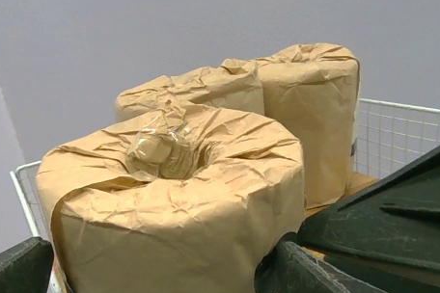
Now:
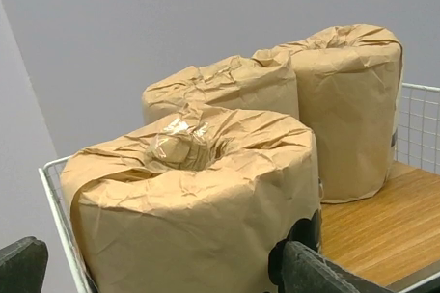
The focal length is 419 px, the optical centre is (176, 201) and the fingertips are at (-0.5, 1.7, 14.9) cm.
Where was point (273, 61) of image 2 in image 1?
[241, 69]
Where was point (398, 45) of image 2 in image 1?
[356, 61]
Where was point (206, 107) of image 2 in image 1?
[188, 104]
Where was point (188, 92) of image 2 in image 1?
[160, 95]
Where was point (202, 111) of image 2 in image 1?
[185, 109]
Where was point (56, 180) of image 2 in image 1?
[29, 183]
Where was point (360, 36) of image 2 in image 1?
[321, 53]
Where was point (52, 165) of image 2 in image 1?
[24, 168]
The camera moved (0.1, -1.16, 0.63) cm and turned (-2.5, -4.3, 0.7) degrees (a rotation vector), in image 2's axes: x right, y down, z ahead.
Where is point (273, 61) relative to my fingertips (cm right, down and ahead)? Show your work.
Match in image 1: (241, 69)
Lens distortion: small
Corrected for the turn = (241, 69) rotated by (2.5, 4.3, -0.7) degrees = (273, 45)
Parallax in y = 45 - 61 = -16 px
Pixels from centre = 45 - 201 = -156 px
Depth = (focal length * move down - pixels from centre * move ahead) / parallax = (419 * (-1.16) - (-156) * 0.63) / (-16) = (-486.04 - (-98.28)) / (-16) = -387.76 / (-16) = 24.2 cm
Right of the camera = (x - centre x) * depth / focal length = (273 - 176) * 24.2 / 419 = 5.6 cm
Down from the camera = (y - centre y) * depth / focal length = (61 - 201) * 24.2 / 419 = -8.1 cm
Offset = (right, down, depth) - fingertips = (5.6, -8.1, 24.2) - (-0.5, 1.7, 14.9) = (6.1, -9.8, 9.3) cm
Between the fingers? no
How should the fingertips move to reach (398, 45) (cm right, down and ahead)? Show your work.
Match in image 1: (356, 61)
Lens distortion: small
Corrected for the turn = (356, 61) rotated by (2.5, 4.3, -0.7) degrees = (396, 32)
Parallax in y = 32 - 45 = -13 px
Pixels from centre = 32 - 201 = -169 px
Depth = (focal length * move down - pixels from centre * move ahead) / parallax = (419 * (-1.16) - (-169) * 0.63) / (-13) = (-486.04 - (-106.47)) / (-13) = -379.57 / (-13) = 29.2 cm
Right of the camera: about 15.7 cm
Down from the camera: about -11.0 cm
Offset = (right, down, depth) - fingertips = (15.7, -11.0, 29.2) - (-0.5, 1.7, 14.9) = (16.2, -12.7, 14.3) cm
Between the fingers? no
